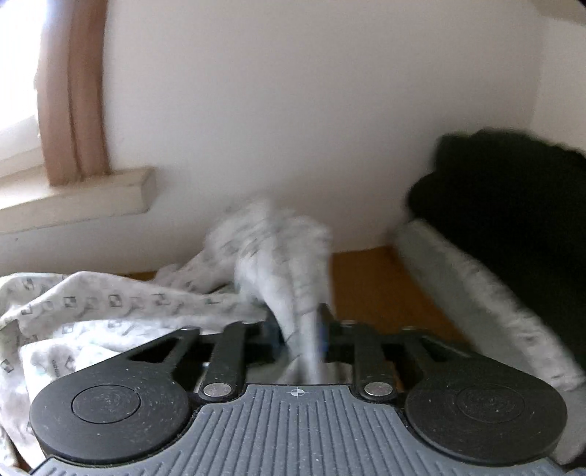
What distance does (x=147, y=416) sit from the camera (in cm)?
4.5

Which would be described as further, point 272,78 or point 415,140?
point 415,140

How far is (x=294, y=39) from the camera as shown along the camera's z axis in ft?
0.555

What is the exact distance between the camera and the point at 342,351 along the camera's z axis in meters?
0.089

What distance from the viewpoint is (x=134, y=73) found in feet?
0.470

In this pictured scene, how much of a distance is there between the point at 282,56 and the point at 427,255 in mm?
239

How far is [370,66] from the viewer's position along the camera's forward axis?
0.200 metres

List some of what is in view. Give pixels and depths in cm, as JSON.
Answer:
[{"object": "black garment", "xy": [513, 204], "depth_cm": 16.9}, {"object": "grey folded cloth", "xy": [476, 293], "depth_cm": 21.9}]

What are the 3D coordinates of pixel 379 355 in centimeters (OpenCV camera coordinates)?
(2.4, 2.9, 7.5)

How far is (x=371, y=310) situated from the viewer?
0.829 ft

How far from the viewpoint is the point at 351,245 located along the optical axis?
1.004ft

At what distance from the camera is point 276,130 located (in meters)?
0.210

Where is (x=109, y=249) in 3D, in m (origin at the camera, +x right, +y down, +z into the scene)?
(-0.180, -0.008, 0.213)

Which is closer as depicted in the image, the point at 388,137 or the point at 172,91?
the point at 172,91

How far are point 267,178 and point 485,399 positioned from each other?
223 mm

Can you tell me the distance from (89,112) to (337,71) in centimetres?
21.0

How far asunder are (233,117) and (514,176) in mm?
233
